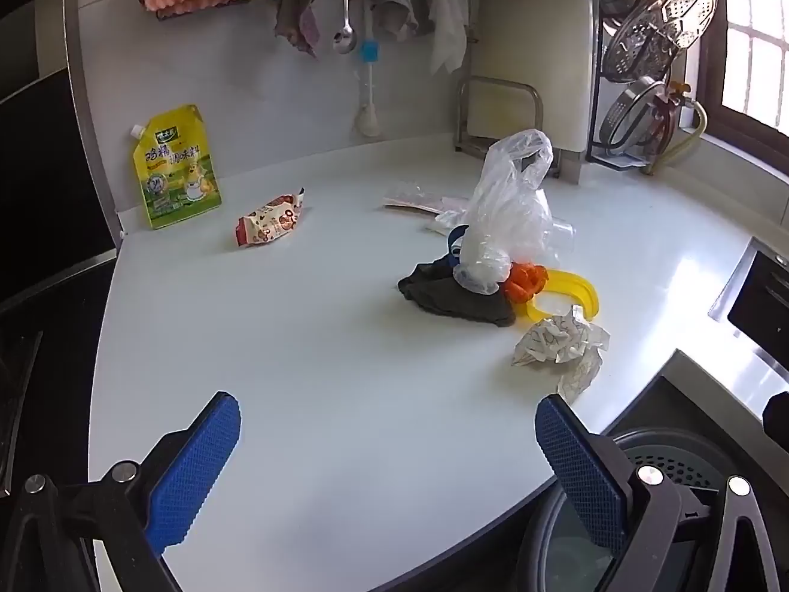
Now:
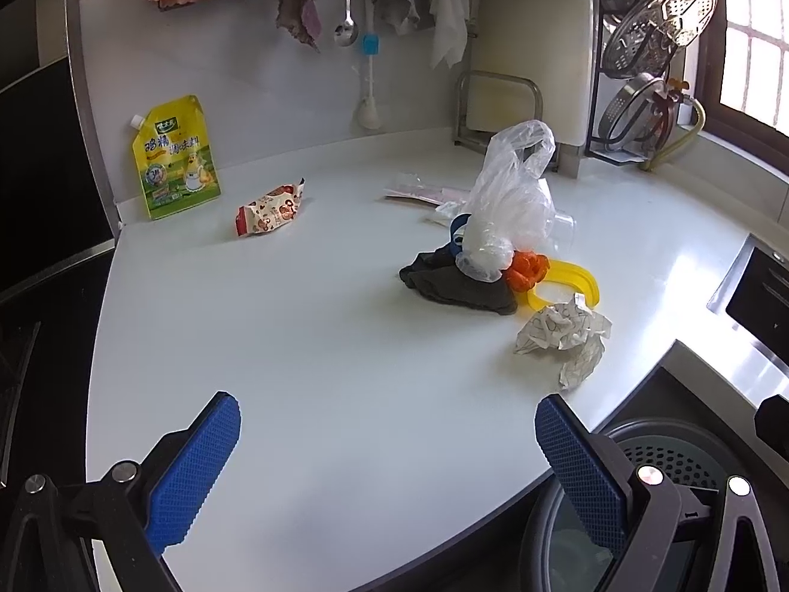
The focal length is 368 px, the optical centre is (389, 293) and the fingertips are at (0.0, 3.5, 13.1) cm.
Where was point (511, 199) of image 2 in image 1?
[509, 210]
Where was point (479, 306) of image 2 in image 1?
[477, 317]
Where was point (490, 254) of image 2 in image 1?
[487, 267]
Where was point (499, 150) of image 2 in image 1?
[497, 160]
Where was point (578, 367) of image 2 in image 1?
[576, 380]
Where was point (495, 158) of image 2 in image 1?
[493, 168]
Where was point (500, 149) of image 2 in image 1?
[498, 160]
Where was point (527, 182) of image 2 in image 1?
[524, 193]
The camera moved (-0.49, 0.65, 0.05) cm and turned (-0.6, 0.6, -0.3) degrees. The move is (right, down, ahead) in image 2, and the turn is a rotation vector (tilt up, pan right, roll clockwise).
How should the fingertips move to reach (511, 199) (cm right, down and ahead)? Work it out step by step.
In image 1: (509, 210)
Lens distortion: small
Corrected for the turn = (509, 210) rotated by (0.6, -0.6, 0.3) degrees = (505, 207)
Parallax in y = 207 - 199 = 8 px, too small to triangulate
Depth by eye ~ 25.5 cm
Right of the camera ~ 9.1 cm
Down from the camera ~ -6.9 cm
From the fingertips = (right, down, depth) - fingertips = (9.1, -6.9, 25.5) - (0.0, 3.5, 13.1) = (9.1, -10.4, 12.4) cm
If I closed now, would that point be between the fingertips? no
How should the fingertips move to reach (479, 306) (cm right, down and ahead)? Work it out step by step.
In image 1: (477, 317)
Lens distortion: small
Corrected for the turn = (477, 317) rotated by (0.6, -0.6, 0.3) degrees = (473, 314)
Parallax in y = 314 - 306 = 8 px, too small to triangulate
Depth by eye ~ 31.1 cm
Right of the camera ~ 7.8 cm
Down from the camera ~ 1.1 cm
From the fingertips = (right, down, depth) - fingertips = (7.8, 1.1, 31.1) - (0.0, 3.5, 13.1) = (7.8, -2.4, 18.0) cm
If I closed now, would that point be between the fingertips? no
